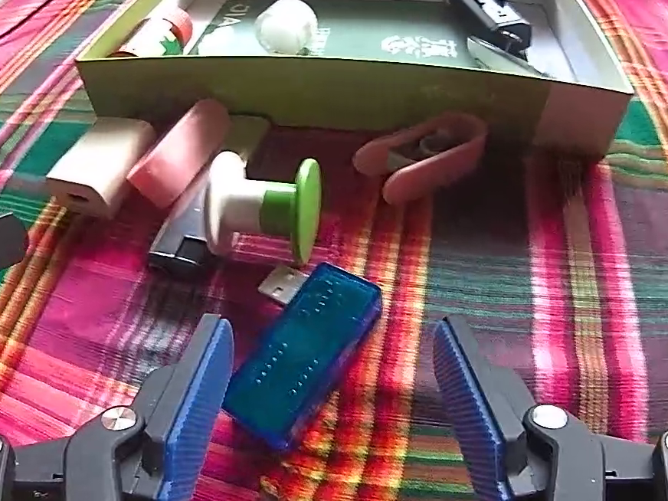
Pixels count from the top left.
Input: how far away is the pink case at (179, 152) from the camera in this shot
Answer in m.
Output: The pink case at (179, 152) sits about 0.164 m away.
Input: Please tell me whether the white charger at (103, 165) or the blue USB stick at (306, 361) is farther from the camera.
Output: Farther: the white charger
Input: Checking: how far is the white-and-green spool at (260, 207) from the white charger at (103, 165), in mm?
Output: Roughly 71 mm in a straight line.
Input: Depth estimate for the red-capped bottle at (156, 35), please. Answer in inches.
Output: I'd estimate 8.0 in.
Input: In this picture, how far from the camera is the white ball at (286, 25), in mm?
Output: About 218 mm.
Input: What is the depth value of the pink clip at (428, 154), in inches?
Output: About 6.7 in from the camera.
